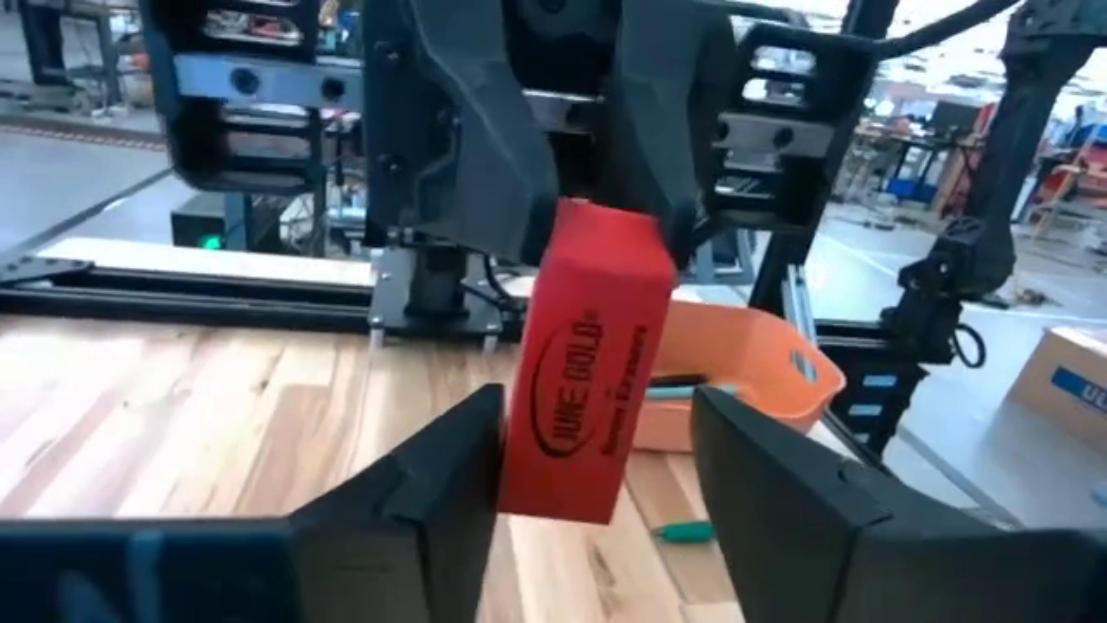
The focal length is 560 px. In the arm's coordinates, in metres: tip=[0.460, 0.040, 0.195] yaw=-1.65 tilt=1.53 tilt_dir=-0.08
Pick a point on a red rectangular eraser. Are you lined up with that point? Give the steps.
Red rectangular eraser: at (585, 360)
Where the gripper would land if lowered vertically: below the picture
Offset right in the picture ~ -0.008 m
Offset up in the picture ~ -0.015 m, after correcting for the viewing angle (in raw pixels, the point is above the landing spot)
Picture right, in the arm's axes = (cos(yaw), sin(yaw)) = (cos(-1.65), sin(-1.65)) = (-0.079, -0.997)
Picture up, in the arm's axes = (-sin(yaw), cos(yaw)) = (0.997, -0.079)
Move = offset right * picture right + offset up * picture up = -0.008 * (-0.079, -0.997) + (-0.015) * (0.997, -0.079) = (-0.014, 0.009) m
New position = tip + move = (0.460, 0.040) + (-0.014, 0.009) = (0.446, 0.049) m
Length of the move = sqrt((-0.014)**2 + 0.009**2) = 0.017 m
Lined up (within 0.02 m)? 0.017 < 0.02, so yes
